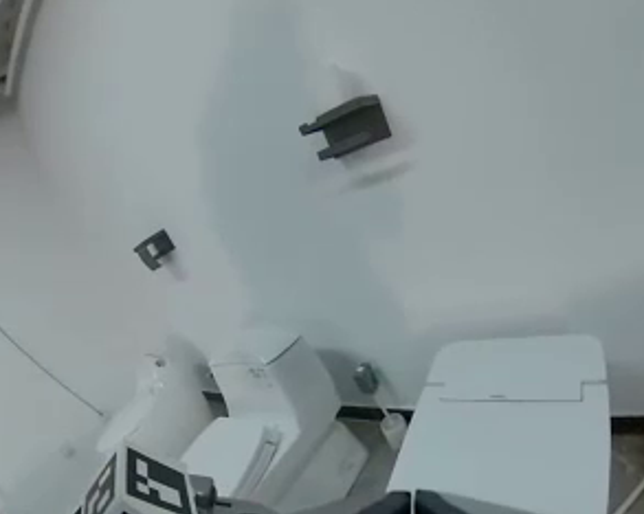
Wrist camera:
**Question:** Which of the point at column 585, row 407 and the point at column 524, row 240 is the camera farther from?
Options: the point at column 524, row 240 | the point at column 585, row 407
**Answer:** the point at column 524, row 240

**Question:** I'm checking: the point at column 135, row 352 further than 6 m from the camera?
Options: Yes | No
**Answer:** No

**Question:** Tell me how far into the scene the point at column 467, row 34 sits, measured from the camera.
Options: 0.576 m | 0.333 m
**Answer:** 0.576 m

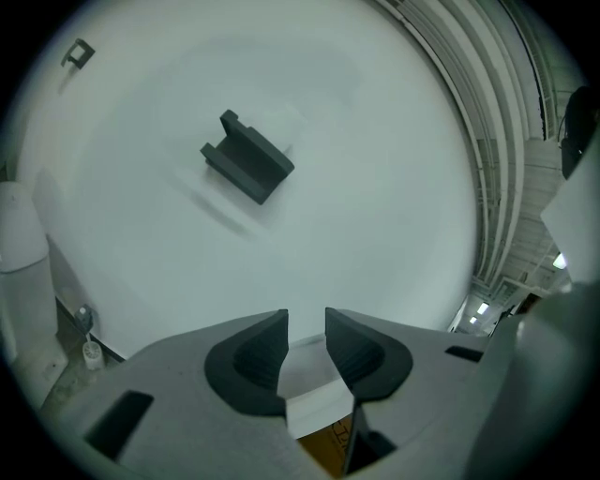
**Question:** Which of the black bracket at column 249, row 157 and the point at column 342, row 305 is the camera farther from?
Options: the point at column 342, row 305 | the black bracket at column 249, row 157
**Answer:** the point at column 342, row 305

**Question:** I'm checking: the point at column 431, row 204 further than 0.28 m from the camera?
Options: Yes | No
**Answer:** Yes

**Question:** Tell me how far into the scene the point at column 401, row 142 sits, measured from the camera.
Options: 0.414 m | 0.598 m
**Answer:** 0.414 m

